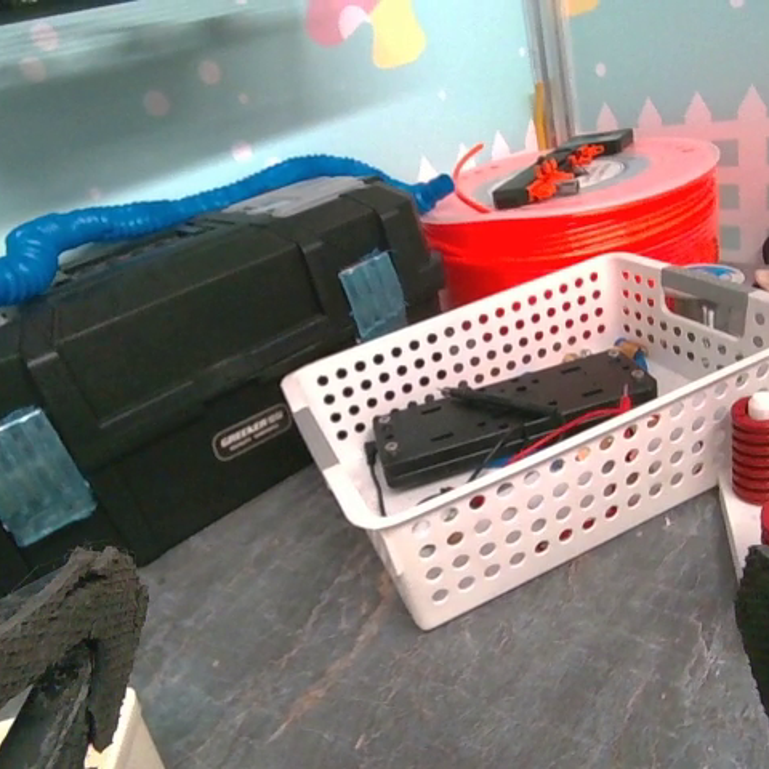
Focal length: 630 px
the white perforated basket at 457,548 lateral position vs fingertips - 0.2 in to the right
the red spring at 763,444 left or right of hand - Right
